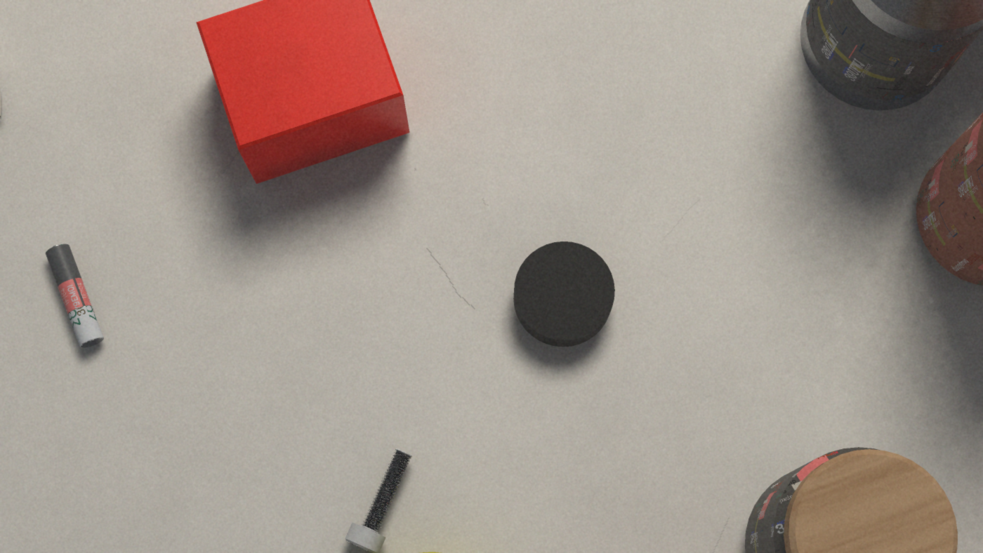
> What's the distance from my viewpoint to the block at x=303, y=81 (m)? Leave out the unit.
0.691
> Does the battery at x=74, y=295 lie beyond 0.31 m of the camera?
Yes
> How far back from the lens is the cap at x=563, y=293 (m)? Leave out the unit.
0.712
